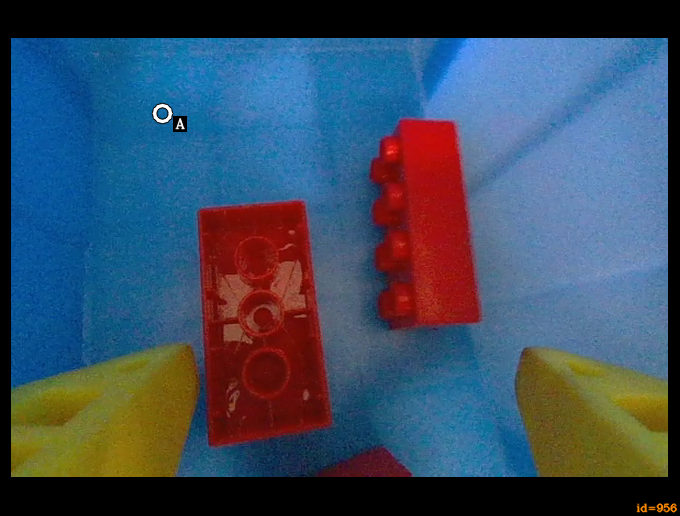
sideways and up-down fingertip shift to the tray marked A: 3 in to the left, 1 in up
